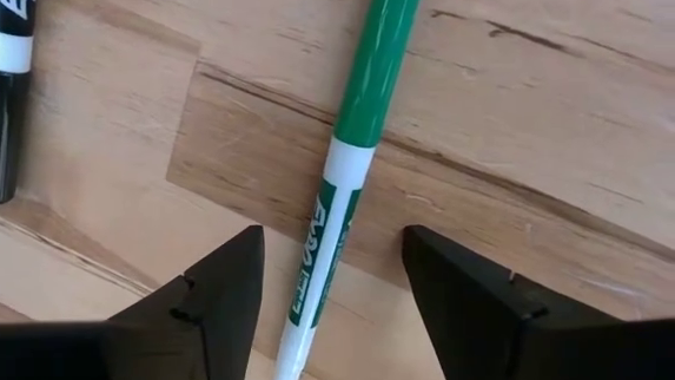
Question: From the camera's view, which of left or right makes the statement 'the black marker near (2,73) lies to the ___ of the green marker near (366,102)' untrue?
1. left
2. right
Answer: 2

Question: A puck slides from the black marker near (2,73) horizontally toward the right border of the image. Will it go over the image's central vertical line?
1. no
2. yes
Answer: 2

